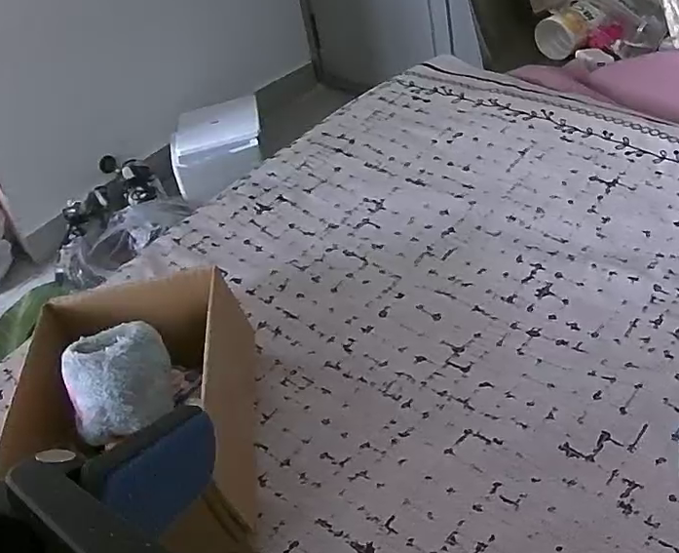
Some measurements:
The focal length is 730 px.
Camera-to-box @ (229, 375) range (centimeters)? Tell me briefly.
Its depth is about 48.9 centimeters.
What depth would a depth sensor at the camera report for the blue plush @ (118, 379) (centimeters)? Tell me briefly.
Somewhere near 45.7 centimeters.
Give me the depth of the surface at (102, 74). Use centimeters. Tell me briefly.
Looks like 153.6 centimeters.
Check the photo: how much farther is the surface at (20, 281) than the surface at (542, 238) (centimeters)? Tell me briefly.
About 92.9 centimeters further away.
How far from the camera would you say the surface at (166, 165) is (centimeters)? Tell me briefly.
Depth: 165.6 centimeters.
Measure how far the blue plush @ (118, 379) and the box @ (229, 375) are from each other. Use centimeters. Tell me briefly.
Estimated: 7.6 centimeters.
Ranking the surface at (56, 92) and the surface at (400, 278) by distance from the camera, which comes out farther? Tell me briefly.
I think the surface at (56, 92).
